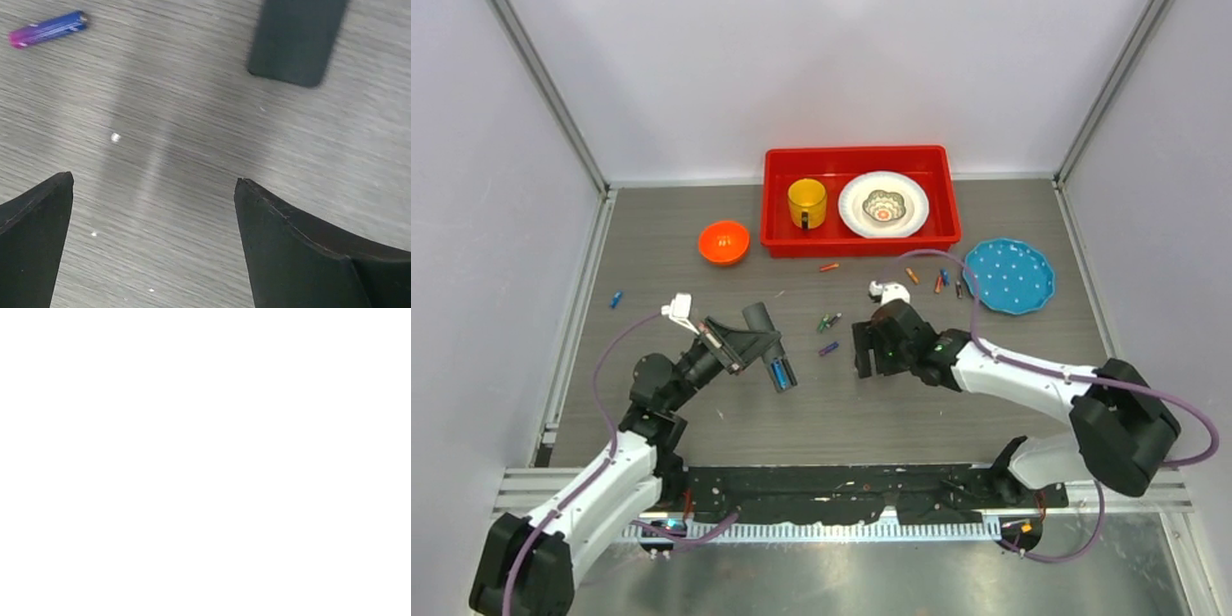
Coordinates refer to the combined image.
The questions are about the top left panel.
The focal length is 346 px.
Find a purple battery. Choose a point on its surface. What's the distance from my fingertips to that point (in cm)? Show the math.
Where the fingertips would meet: at (152, 184), depth ≈ 14.9 cm
Purple battery: at (47, 29), depth ≈ 18.2 cm
Ahead = object depth - fingertip depth = 18.2 - 14.9 = 3.3 cm
Right of the fingertips ≈ -5.6 cm
Down from the fingertips ≈ -7.8 cm
Straight-line distance = √(ahead² + right² + down²) = √(3.3² + (-5.6)² + (-7.8)²) = 10.2 cm
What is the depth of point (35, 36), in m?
0.18
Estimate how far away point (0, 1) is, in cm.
19.3
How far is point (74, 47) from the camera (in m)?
0.19
